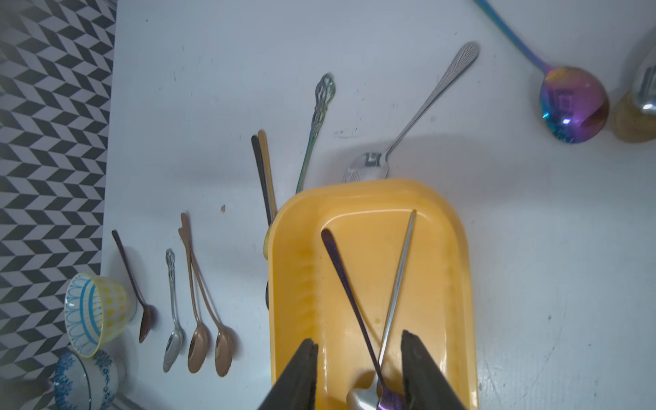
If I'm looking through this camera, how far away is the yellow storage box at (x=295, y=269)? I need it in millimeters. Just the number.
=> 230
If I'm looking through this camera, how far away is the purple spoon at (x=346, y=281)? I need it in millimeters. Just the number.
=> 243
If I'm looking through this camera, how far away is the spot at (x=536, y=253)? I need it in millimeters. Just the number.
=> 190
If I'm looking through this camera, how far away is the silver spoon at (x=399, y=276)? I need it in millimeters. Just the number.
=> 224
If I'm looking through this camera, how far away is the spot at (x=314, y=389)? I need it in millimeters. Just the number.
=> 77
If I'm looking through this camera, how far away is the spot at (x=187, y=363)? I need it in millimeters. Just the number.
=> 340
